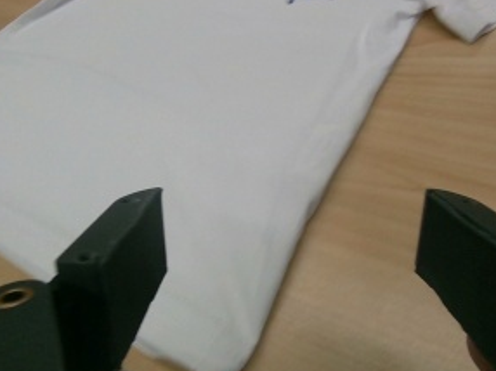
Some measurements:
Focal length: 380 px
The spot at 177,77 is 0.0 cm above the tabletop.
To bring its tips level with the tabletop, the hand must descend 5.5 cm.
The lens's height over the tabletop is 14.8 cm.
